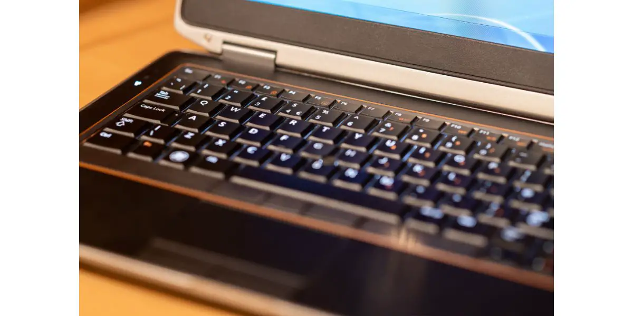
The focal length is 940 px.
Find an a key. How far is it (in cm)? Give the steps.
Position in the image: (149, 113)
Edges: (126, 111), (171, 114)
Size in pixels = √((171 - 126)² + (114 - 111)²) = 45 px
Actual size ≈ 2.6 cm
Distance = focal length × actual size / size in pixels = 940 × 2.6 / 45 = 54.3 cm
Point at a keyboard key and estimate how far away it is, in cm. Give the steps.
Position in the image: (109, 142)
Edges: (86, 141), (131, 143)
Size in pixels = √((131 - 86)² + (143 - 141)²) = 45 px
Actual size ≈ 2.5 cm
Distance = focal length × actual size / size in pixels = 940 × 2.5 / 45 = 52.2 cm
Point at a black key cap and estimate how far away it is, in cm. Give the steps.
Position in the image: (320, 194)
Edges: (235, 175), (402, 213)
Size in pixels = √((402 - 235)² + (213 - 175)²) = 171 px
Actual size ≈ 8.6 cm
Distance = focal length × actual size / size in pixels = 940 × 8.6 / 171 = 47.3 cm
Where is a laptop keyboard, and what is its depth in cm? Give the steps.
Position in the image: (352, 159)
Edges: (115, 118), (552, 206)
Size in pixels = √((552 - 115)² + (206 - 118)²) = 446 px
Actual size ≈ 23.4 cm
Distance = focal length × actual size / size in pixels = 940 × 23.4 / 446 = 49.3 cm
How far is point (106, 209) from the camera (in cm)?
48.9
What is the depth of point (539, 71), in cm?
53.4
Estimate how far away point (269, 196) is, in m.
0.47
